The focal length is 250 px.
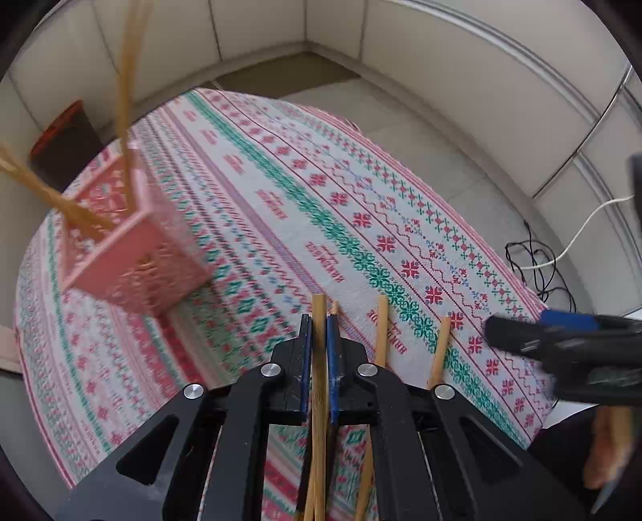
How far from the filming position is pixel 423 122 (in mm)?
674

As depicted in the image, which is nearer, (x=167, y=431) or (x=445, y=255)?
(x=167, y=431)

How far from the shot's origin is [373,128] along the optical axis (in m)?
0.64

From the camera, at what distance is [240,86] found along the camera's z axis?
2.473ft

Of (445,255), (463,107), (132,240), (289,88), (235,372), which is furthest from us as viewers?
(289,88)

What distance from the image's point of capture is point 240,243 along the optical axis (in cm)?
19.9

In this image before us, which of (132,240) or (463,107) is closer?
(132,240)

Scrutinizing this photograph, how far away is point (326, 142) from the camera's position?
24.8 cm

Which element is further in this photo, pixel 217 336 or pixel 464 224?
pixel 464 224

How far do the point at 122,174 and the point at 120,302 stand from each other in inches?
3.34

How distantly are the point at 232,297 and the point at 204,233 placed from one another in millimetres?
67

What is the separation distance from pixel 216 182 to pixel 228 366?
0.570ft

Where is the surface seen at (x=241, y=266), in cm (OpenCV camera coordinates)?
(-6.4, 0.3, 19.1)

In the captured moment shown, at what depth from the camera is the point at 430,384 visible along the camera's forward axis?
0.16 m

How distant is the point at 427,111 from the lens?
63.3cm

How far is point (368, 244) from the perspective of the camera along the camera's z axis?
20.0cm

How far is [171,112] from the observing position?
0.888 ft

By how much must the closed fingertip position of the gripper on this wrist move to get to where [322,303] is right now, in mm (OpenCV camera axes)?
(1, -13, 1)

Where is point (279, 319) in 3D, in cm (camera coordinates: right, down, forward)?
(-3.1, 4.2, 17.6)

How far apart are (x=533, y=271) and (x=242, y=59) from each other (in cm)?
130.3

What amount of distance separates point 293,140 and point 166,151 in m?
0.16

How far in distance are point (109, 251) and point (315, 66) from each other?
1.12 m

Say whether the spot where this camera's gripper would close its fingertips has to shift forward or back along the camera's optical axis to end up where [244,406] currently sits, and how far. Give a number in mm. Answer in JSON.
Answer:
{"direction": "back", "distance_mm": 73}

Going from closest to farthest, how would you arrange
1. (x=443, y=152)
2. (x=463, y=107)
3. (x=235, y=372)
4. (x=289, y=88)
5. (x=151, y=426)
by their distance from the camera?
(x=151, y=426)
(x=235, y=372)
(x=463, y=107)
(x=443, y=152)
(x=289, y=88)

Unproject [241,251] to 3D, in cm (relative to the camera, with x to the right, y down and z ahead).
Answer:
(-6.5, -0.9, 19.7)

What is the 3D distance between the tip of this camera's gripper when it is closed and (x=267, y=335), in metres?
0.06

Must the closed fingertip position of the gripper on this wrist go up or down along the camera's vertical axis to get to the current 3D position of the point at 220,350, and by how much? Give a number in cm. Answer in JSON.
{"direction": "down", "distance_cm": 3.1}
